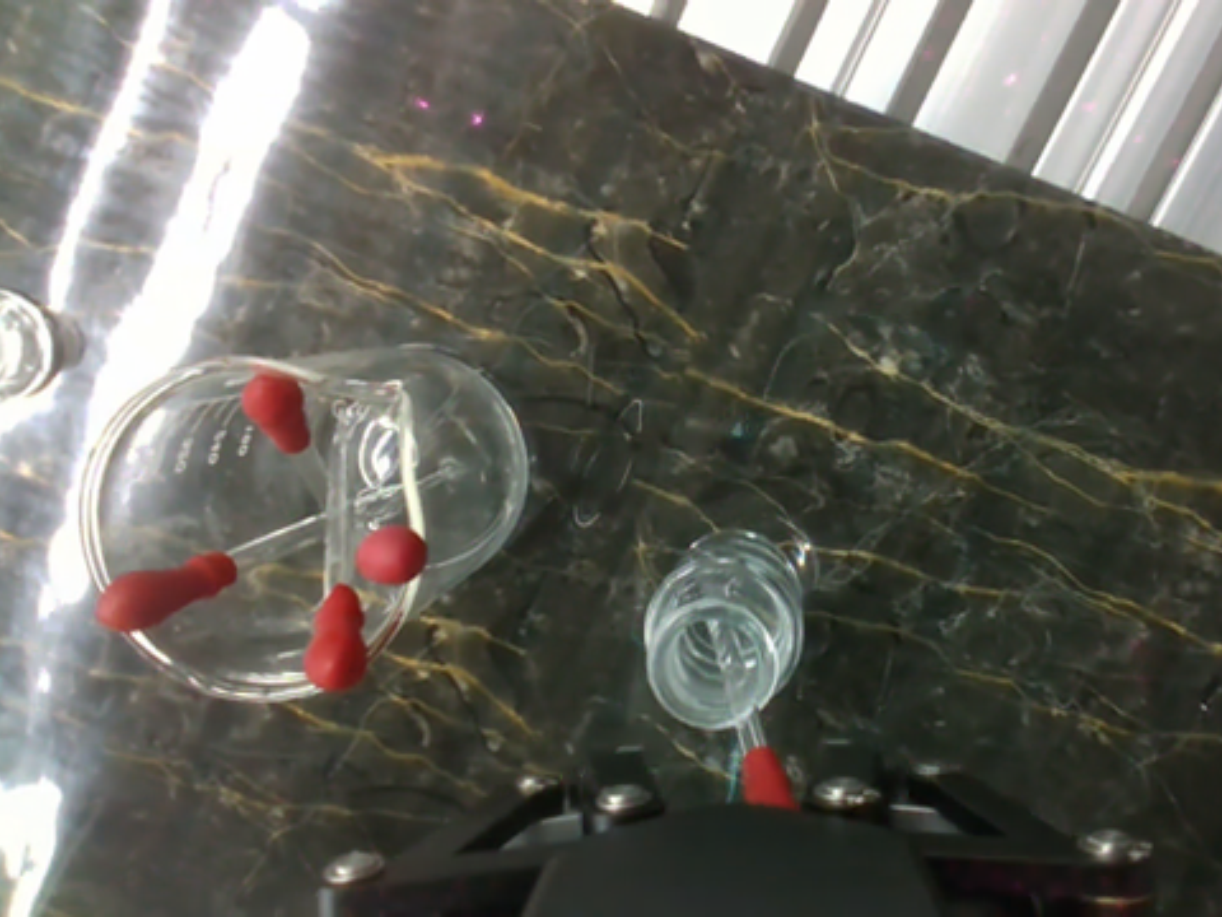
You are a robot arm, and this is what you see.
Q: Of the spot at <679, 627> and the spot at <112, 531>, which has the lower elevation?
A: The spot at <679, 627> is lower.
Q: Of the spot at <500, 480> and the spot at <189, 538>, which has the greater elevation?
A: It's the spot at <189, 538>.
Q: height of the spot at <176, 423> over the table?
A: Its height is 89 mm.
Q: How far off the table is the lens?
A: It's 371 mm up.
